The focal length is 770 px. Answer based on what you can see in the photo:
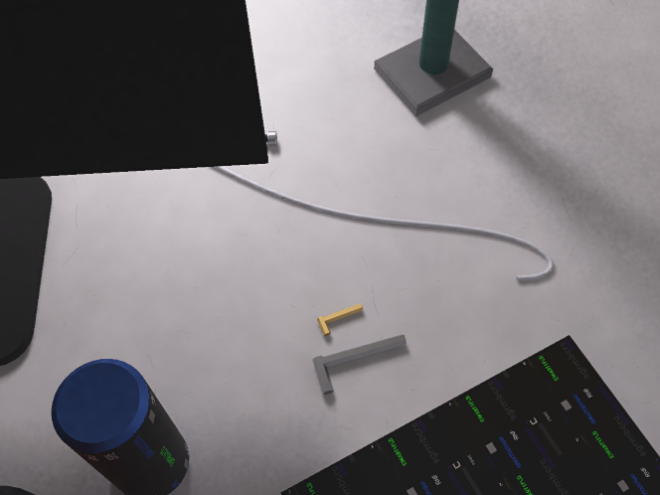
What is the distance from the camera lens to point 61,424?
1.366ft

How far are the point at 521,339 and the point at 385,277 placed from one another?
4.46 inches

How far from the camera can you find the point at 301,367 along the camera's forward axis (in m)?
0.571

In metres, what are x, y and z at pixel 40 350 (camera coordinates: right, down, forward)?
(-0.216, 0.077, 0.582)

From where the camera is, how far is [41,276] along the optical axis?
609 millimetres

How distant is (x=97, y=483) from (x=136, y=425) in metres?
0.143

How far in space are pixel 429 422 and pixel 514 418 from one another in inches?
2.26

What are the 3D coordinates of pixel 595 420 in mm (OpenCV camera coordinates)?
(180, 117, 522)

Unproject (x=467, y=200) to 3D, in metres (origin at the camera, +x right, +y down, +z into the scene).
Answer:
(0.114, -0.039, 0.640)

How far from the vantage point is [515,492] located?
50.0cm

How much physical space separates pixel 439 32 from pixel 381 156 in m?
0.114

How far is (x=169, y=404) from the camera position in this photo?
0.559m

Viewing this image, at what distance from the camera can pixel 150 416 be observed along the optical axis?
431 millimetres

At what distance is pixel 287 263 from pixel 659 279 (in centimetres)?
29.1

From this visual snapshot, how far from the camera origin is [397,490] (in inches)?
19.76

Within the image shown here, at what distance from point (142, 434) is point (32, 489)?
15.7 centimetres

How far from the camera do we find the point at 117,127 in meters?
0.469

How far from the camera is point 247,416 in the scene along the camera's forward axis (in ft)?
1.816
